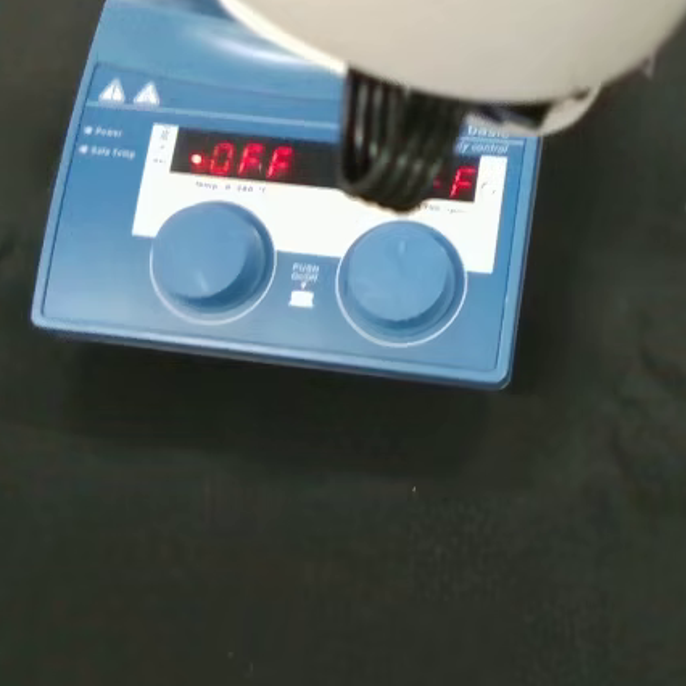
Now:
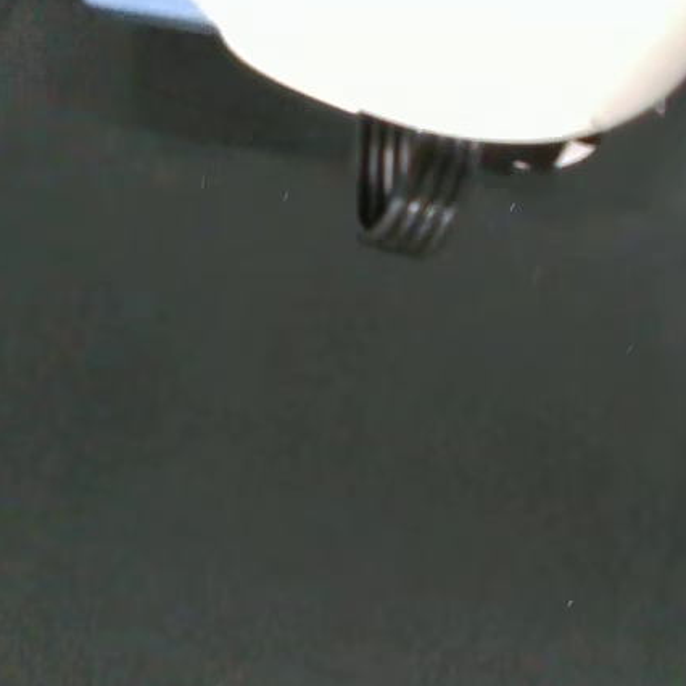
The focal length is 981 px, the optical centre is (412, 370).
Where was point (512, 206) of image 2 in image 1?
[415, 488]
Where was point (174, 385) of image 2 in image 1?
[92, 677]
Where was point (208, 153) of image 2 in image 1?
[137, 454]
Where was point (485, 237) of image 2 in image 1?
[391, 517]
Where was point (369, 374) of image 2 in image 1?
[283, 654]
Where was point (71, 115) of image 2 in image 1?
[13, 426]
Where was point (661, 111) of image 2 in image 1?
[541, 401]
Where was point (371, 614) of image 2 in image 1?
out of view
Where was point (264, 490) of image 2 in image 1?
out of view
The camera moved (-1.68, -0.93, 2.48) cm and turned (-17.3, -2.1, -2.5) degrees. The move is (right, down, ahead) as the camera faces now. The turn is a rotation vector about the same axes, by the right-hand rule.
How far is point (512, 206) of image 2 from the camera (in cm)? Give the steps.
Same point in image 1: (415, 488)
Lens distortion: small
With the camera's turn undone = (415, 488) rotated by (17.3, 2.1, 2.5) degrees = (453, 190)
Disparity in x = 453 - 512 = -59 px
Pixels from centre = 453 - 412 = 41 px
Depth = (focal length * move right - pixels from centre * move ahead) / disparity = (981 * (-1.68) - 41 * 2.48) / (-59) = (-1648.08 - 101.68) / (-59) = -1749.76 / (-59) = 29.7 cm
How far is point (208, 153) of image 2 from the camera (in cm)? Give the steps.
Same point in image 1: (137, 454)
Lens distortion: small
With the camera's turn undone = (137, 454) rotated by (17.3, 2.1, 2.5) degrees = (173, 143)
Disparity in x = 173 - 208 = -35 px
Pixels from centre = 173 - 412 = -239 px
Depth = (focal length * move right - pixels from centre * move ahead) / disparity = (981 * (-1.68) - (-239) * 2.48) / (-35) = (-1648.08 - (-592.72)) / (-35) = -1055.36 / (-35) = 30.2 cm
